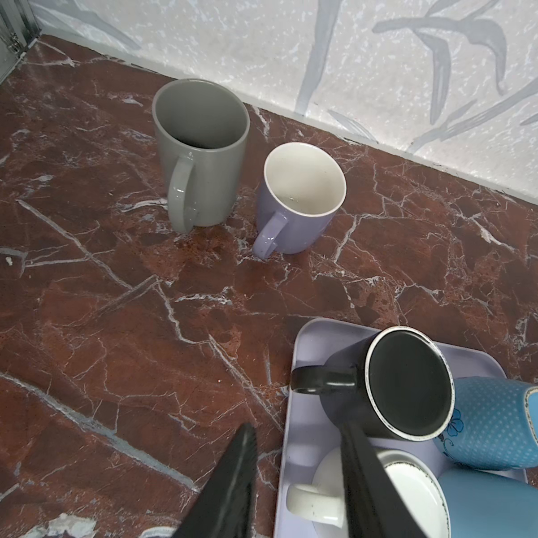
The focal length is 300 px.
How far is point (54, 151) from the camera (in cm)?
32.9
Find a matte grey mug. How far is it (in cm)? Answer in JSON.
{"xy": [200, 114], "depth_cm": 29.7}
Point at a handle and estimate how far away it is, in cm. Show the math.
Pixel: (182, 214)
Endpoints: (178, 157), (184, 233)
Span in pixels = √((184 - 178)² + (233 - 157)²) = 76 px
Physical span ≈ 6.2 cm
Depth = focal length · physical span / span in pixels = 300 · 6.2 / 76 = 24.5 cm
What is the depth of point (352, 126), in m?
0.50
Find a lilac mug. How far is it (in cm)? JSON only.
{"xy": [301, 189], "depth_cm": 36.2}
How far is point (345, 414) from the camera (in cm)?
26.2
